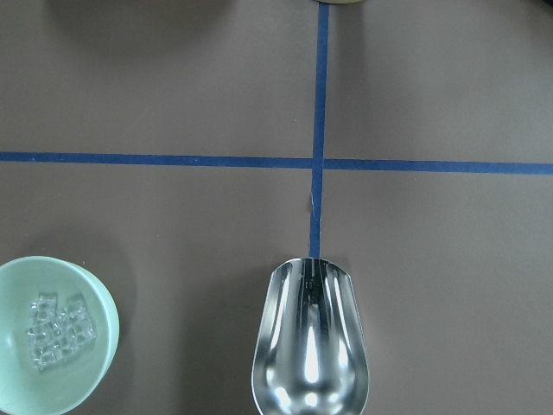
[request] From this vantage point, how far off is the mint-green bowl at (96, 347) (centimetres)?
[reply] Approx. 38.5 centimetres.
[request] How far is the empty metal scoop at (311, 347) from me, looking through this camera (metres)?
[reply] Approx. 0.346 metres.
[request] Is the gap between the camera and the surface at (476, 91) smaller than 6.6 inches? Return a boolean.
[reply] False
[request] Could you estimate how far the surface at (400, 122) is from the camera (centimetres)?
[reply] Approx. 37.8 centimetres.
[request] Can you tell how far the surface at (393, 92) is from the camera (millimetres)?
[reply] Approx. 380 millimetres.
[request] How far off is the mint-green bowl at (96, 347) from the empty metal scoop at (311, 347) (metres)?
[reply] Approx. 0.208 metres.
